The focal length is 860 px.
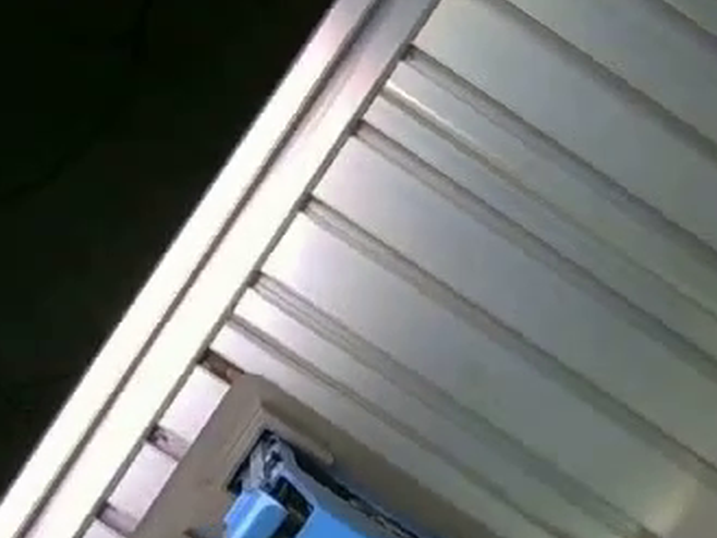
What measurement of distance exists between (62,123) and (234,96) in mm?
240

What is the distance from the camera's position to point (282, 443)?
0.314 m

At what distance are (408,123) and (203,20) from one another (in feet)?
2.974

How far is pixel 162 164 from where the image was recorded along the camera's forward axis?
1.188 metres

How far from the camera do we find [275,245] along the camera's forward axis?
1.232 feet

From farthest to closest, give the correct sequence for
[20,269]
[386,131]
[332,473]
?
[20,269]
[386,131]
[332,473]

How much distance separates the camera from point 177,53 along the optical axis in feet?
3.949

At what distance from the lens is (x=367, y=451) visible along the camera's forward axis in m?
0.366

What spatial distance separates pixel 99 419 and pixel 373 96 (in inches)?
7.25

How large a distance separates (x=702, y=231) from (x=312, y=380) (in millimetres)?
185

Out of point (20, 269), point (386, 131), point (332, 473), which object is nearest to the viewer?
point (332, 473)

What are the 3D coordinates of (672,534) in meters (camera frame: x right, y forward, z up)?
(0.138, 0.384, -0.117)

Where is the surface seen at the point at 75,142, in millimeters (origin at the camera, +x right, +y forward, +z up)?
(-392, 1174, 174)

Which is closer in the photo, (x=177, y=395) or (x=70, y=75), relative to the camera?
(x=177, y=395)

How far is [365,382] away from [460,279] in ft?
0.201

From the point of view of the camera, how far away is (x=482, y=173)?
1.271ft

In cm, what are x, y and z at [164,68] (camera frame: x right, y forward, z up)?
(-27.1, 119.9, 27.7)

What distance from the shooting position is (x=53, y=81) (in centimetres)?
117.6

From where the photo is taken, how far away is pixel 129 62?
3.914 ft

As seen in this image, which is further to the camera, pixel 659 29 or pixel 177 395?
pixel 659 29

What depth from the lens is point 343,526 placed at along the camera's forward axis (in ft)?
0.701

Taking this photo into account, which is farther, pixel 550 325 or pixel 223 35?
pixel 223 35

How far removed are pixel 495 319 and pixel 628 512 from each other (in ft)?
0.340
